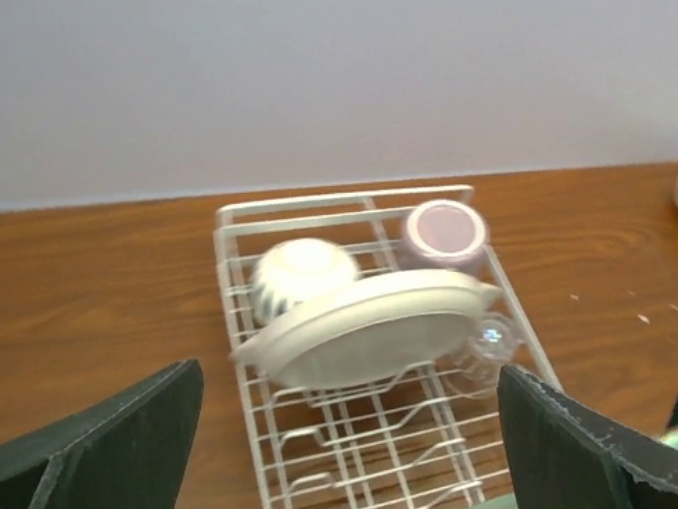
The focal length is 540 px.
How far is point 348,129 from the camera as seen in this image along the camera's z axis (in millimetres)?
669

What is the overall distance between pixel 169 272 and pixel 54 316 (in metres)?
0.120

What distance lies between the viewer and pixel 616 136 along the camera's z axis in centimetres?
78.9

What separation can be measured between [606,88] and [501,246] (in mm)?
257

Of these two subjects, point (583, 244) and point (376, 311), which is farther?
point (583, 244)

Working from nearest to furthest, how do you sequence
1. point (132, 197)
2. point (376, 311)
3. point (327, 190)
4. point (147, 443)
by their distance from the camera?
point (147, 443)
point (376, 311)
point (132, 197)
point (327, 190)

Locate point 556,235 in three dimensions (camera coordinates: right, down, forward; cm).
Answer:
(29.8, -2.7, 72.2)

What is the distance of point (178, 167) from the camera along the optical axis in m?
0.655

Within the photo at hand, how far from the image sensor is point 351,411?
520mm

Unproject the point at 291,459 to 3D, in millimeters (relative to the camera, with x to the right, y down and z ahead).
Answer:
(-44, 191, 497)

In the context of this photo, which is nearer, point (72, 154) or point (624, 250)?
point (72, 154)

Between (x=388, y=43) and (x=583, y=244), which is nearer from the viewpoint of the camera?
(x=388, y=43)

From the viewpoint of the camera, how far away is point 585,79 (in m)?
0.689

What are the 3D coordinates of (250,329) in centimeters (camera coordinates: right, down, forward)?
(-9.2, 7.9, 57.0)

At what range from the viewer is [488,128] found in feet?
2.358

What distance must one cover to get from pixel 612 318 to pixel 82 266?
622 millimetres

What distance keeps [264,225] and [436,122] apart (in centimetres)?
28.7

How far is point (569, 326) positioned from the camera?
63.0cm

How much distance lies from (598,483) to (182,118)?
0.596 m

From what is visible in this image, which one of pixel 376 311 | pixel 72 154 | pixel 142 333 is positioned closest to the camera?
pixel 376 311

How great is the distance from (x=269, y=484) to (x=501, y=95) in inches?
20.72

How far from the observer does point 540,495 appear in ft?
0.348

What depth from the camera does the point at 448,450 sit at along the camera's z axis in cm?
51.1
